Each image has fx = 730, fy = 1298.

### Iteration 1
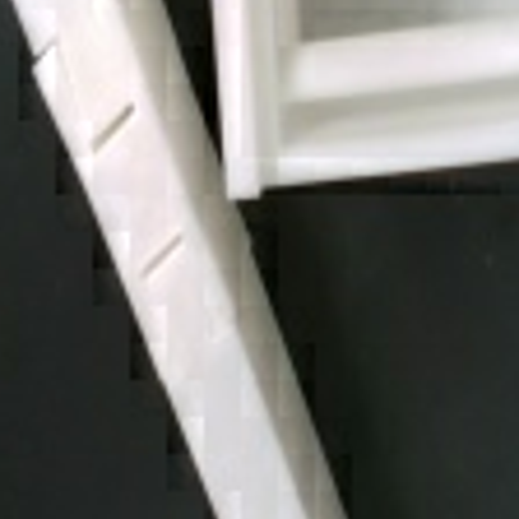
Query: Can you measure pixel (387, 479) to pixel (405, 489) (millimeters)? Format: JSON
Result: {"estimate_mm": 5}

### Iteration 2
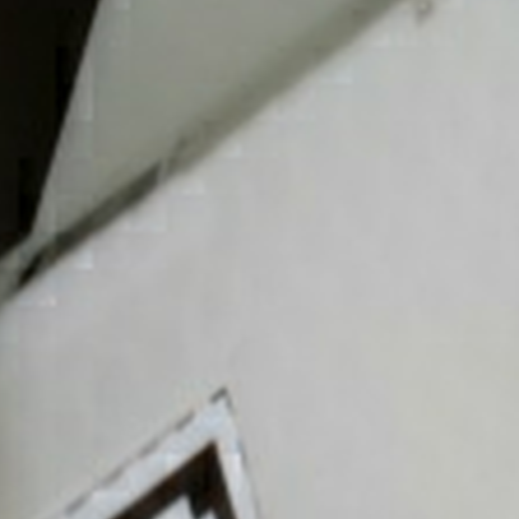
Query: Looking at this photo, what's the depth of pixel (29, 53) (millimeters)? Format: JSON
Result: {"estimate_mm": 243}
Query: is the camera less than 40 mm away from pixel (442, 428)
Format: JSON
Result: {"estimate": false}

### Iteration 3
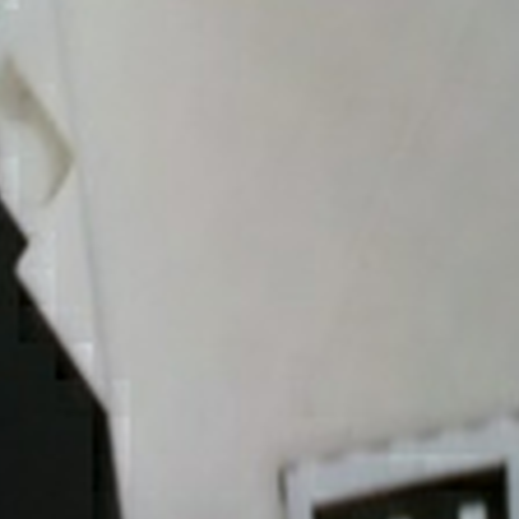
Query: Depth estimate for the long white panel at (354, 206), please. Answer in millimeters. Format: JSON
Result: {"estimate_mm": 67}
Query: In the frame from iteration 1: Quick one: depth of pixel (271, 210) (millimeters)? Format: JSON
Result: {"estimate_mm": 186}
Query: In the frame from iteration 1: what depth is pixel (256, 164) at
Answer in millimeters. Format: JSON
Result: {"estimate_mm": 133}
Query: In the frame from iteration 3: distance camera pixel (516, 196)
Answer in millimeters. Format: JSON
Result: {"estimate_mm": 66}
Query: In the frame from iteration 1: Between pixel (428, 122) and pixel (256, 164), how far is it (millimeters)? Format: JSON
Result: {"estimate_mm": 31}
